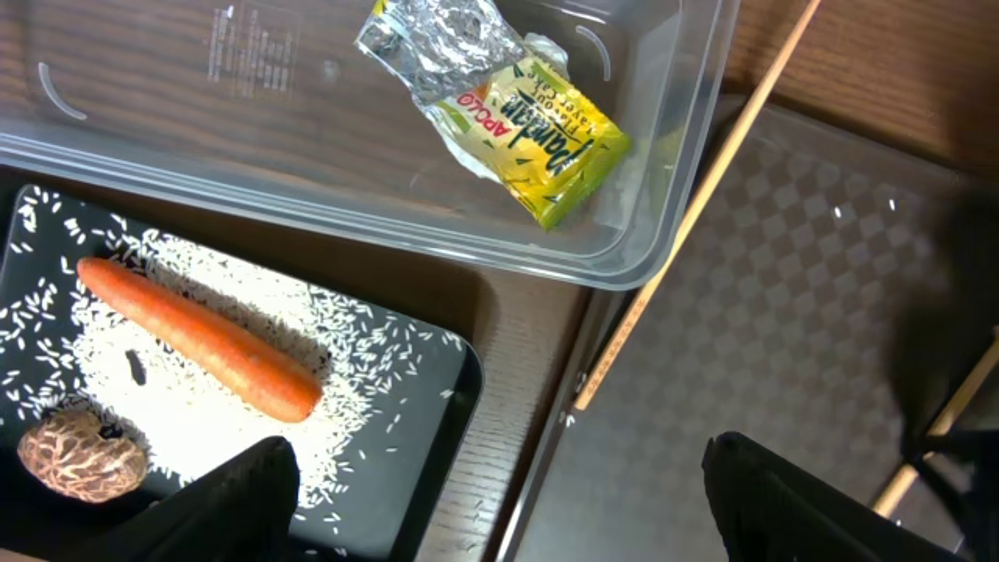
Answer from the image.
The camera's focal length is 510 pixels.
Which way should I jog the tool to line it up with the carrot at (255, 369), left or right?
Left

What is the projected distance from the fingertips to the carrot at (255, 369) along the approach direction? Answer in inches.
5.5 in

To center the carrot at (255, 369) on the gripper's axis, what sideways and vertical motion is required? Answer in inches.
Left: 4.9 in, down: 3.2 in

